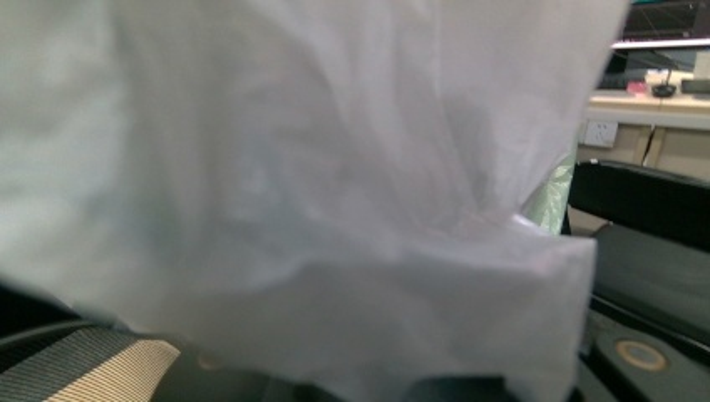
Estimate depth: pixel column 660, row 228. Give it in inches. 29.2 in
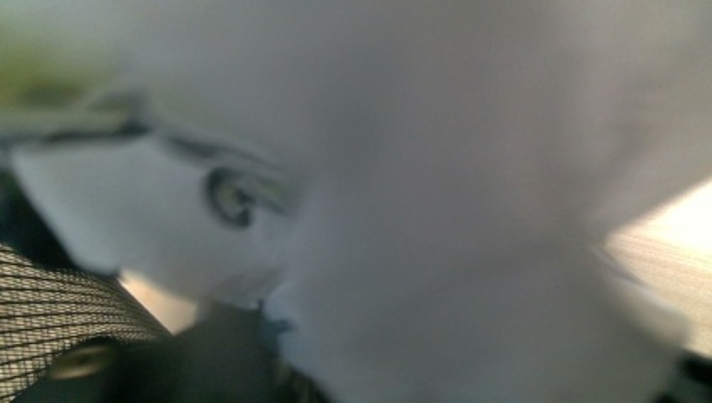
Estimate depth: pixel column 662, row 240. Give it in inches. 8.2 in
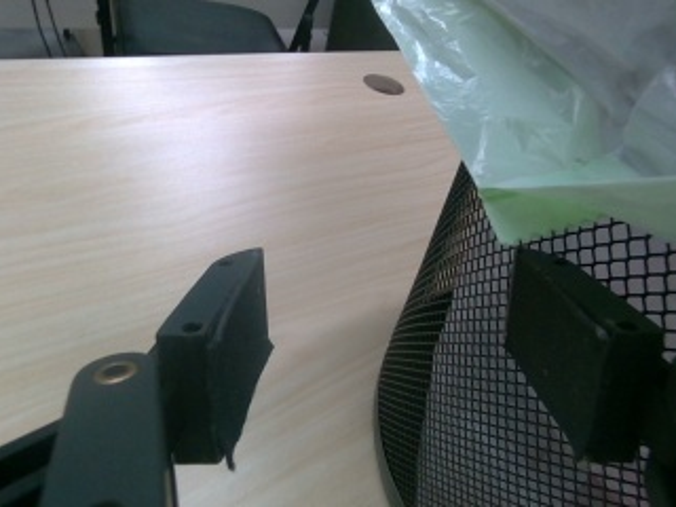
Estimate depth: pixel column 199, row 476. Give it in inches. 7.9 in
